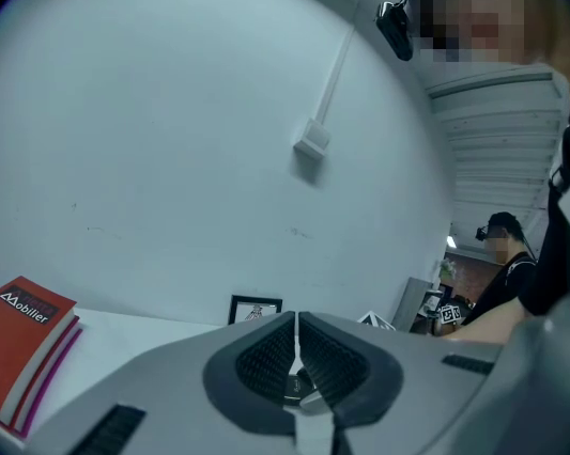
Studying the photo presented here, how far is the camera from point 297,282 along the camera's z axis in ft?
1.602

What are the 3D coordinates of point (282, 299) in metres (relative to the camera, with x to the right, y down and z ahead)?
(-0.008, 0.224, 0.472)

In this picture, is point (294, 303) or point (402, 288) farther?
point (402, 288)

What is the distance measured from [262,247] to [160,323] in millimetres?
333

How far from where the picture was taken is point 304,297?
0.507 meters

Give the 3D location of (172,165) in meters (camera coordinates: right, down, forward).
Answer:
(-0.252, -0.143, 0.313)

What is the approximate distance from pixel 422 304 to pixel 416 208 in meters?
0.719

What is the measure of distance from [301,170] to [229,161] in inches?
7.77

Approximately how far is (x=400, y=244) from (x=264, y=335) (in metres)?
0.934

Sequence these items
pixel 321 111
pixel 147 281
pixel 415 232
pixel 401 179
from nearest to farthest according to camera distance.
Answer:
pixel 147 281, pixel 321 111, pixel 401 179, pixel 415 232

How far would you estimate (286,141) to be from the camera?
1.372ft

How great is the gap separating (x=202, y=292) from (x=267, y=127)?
1.509 feet

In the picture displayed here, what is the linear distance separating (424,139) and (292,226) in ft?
3.782

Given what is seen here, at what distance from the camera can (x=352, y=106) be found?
1.655 feet

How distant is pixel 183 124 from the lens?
307 millimetres

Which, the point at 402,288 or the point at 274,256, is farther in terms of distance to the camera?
the point at 402,288

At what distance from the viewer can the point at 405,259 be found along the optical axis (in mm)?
813

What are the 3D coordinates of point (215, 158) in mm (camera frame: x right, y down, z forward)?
(-164, -163, 351)

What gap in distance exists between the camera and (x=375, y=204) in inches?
24.12

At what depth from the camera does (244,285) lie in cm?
41.5

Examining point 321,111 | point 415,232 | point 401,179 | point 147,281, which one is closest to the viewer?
point 147,281

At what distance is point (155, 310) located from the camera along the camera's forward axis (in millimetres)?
316

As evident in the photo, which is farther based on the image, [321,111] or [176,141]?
[321,111]
